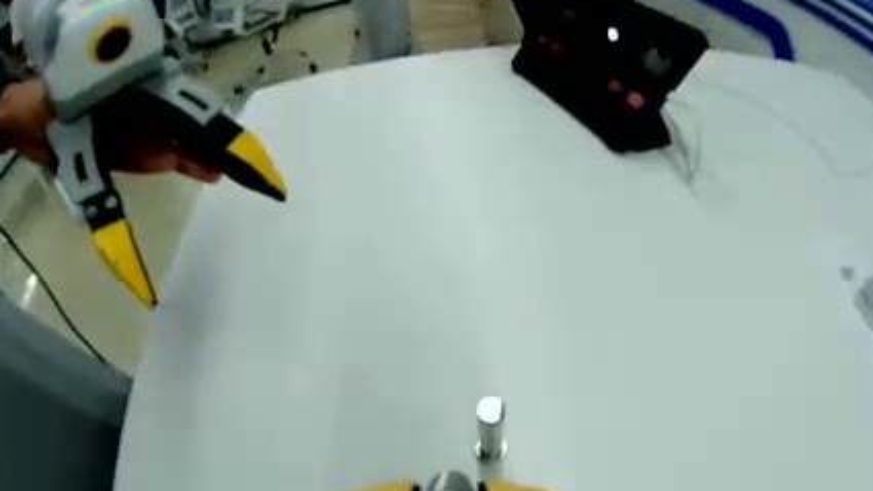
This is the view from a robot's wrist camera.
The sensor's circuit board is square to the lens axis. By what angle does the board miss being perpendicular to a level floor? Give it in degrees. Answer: about 46°
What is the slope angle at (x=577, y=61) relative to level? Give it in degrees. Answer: about 55°
